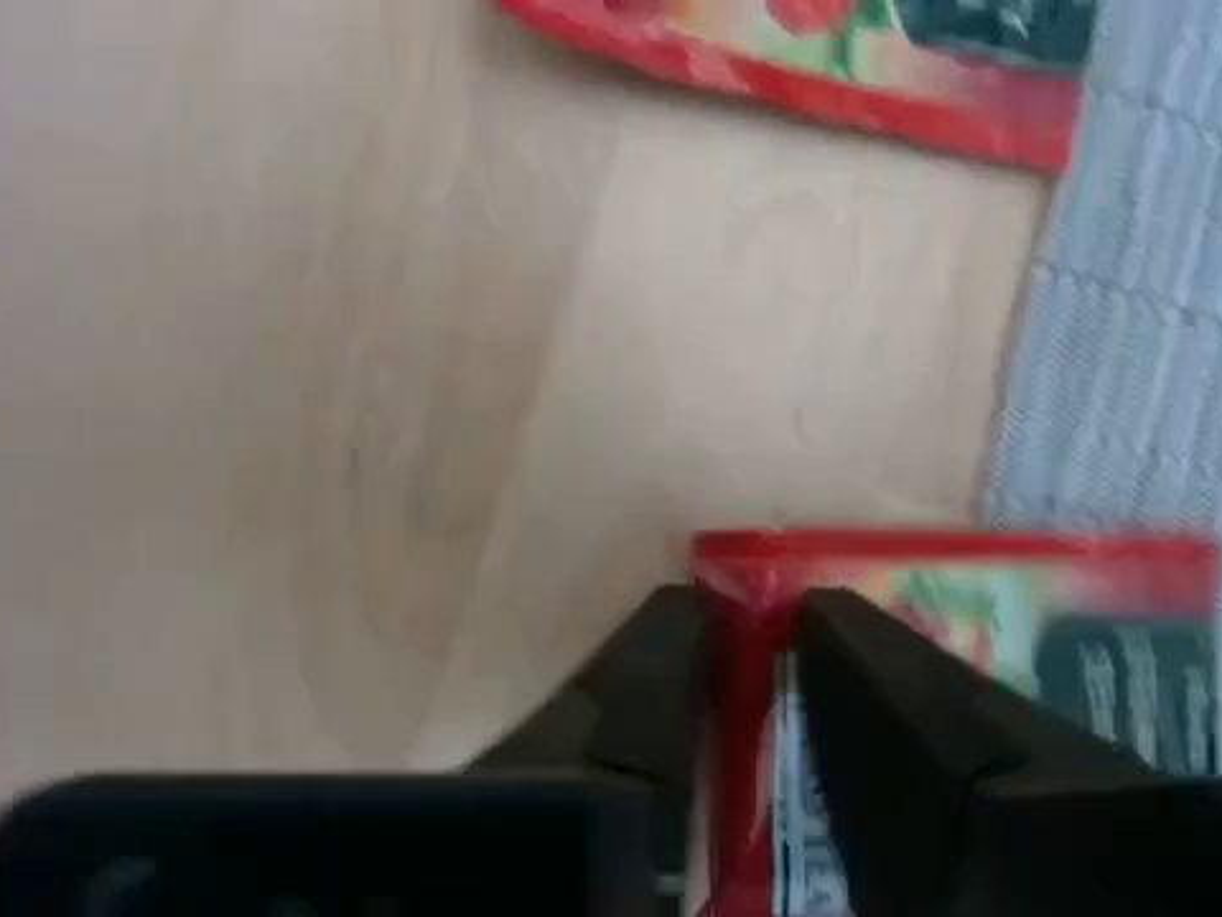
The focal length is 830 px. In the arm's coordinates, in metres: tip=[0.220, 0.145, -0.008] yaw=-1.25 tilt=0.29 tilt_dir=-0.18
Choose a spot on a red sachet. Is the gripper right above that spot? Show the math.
Red sachet: at (1047, 648)
Where the gripper would land: (748, 604)
Offset right in the image ~ 0.040 m
Offset up in the image ~ -0.007 m
Image right, in the arm's axes = (cos(yaw), sin(yaw)) = (cos(-1.25), sin(-1.25)) = (0.315, -0.949)
Image up, in the arm's axes = (-sin(yaw), cos(yaw)) = (0.949, 0.315)
Move = offset right * image right + offset up * image up = 0.040 * (0.315, -0.949) + (-0.007) * (0.949, 0.315) = (0.006, -0.040) m
New position = tip + move = (0.220, 0.145) + (0.006, -0.040) = (0.226, 0.105) m
Length of the move = sqrt(0.006**2 + (-0.040)**2) = 0.040 m
Lined up (within 0.02 m)? 0.040 >= 0.02, so no
